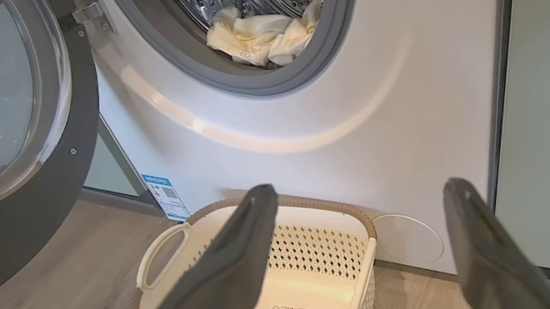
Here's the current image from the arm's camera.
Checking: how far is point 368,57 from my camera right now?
41.8 centimetres

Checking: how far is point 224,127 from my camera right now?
60.6 centimetres

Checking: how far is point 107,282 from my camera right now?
82.1 centimetres

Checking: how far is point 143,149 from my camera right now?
72.5 centimetres

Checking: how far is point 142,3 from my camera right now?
54.5 centimetres

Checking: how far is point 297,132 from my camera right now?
54.3 centimetres

